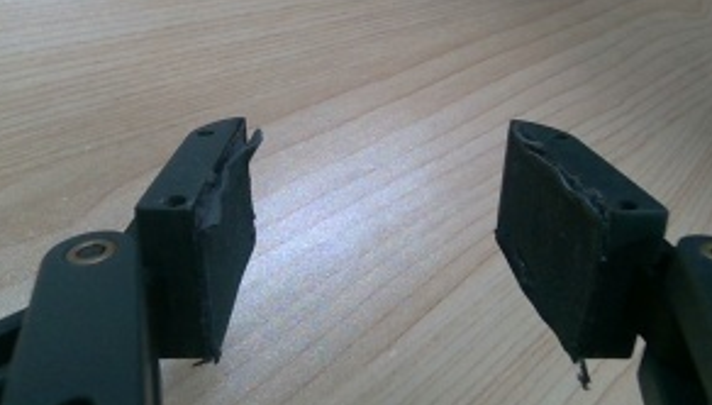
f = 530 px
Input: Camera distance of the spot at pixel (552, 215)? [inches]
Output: 4in
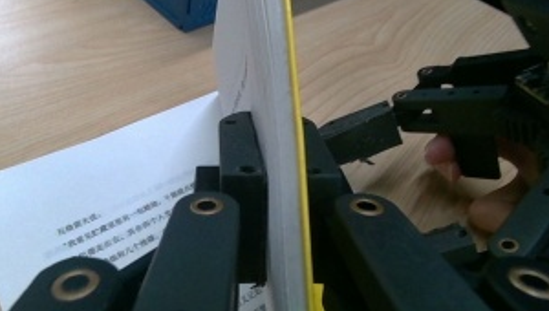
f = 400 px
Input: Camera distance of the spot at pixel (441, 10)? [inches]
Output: 16in
